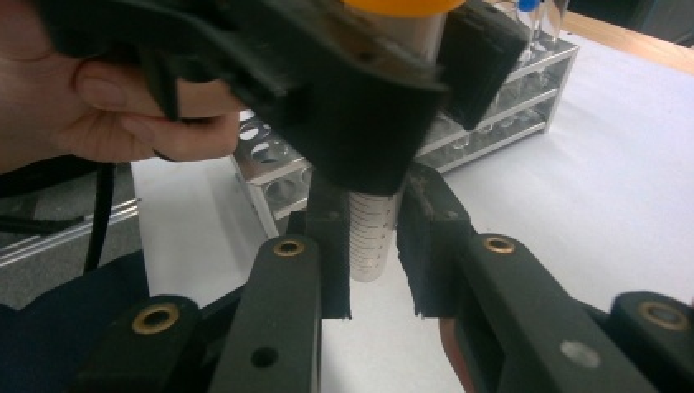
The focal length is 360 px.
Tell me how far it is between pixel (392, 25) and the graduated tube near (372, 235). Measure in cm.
Around 5.6cm.
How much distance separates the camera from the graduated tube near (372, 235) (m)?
It's 0.101m away.
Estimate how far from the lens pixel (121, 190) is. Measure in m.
I'd say 1.245m.
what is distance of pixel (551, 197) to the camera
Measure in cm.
Depth: 25.0cm.
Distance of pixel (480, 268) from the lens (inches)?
Its depth is about 2.6in.
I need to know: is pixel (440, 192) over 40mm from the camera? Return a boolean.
true
